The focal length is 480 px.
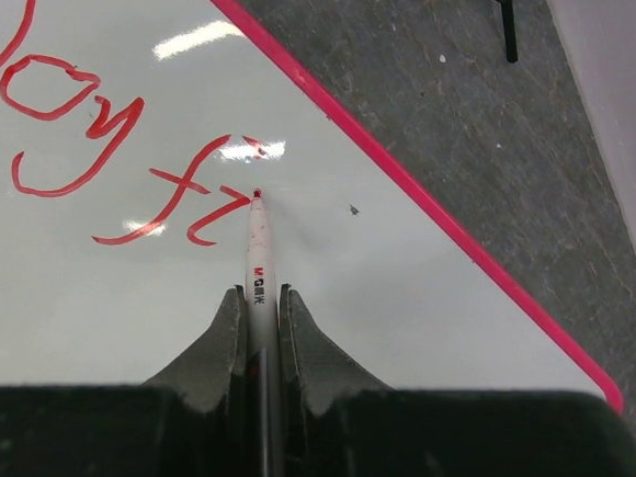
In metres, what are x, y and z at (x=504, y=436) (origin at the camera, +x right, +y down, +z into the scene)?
(0.013, 0.014, 0.034)

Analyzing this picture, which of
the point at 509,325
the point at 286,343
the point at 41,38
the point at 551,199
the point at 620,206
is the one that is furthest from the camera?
the point at 620,206

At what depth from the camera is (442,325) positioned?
0.211 metres

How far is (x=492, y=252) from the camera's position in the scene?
1.506 feet

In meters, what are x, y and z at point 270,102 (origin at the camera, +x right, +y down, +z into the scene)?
(-0.018, -0.050, 0.174)

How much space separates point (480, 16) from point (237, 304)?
17.72 inches

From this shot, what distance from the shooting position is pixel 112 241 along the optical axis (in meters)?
0.204

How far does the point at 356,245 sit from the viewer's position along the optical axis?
19.7cm

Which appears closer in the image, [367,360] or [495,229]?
[367,360]

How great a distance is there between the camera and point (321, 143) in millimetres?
180

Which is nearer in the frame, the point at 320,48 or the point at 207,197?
the point at 207,197

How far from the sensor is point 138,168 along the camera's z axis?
18.8cm

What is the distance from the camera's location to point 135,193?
0.193 m

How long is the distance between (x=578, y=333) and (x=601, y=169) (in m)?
0.173

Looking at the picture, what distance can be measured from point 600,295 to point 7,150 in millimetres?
538

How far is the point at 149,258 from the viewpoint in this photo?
0.676 feet

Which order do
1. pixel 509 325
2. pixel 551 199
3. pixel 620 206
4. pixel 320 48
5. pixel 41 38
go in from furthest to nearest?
pixel 620 206
pixel 551 199
pixel 320 48
pixel 509 325
pixel 41 38

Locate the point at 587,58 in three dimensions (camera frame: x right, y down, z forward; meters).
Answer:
(0.276, -0.186, 0.518)

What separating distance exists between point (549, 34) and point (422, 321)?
424 millimetres

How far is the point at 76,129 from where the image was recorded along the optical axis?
0.183 m

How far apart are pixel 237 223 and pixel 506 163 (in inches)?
13.90

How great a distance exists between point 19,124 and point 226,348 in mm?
155

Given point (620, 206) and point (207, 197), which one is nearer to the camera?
point (207, 197)
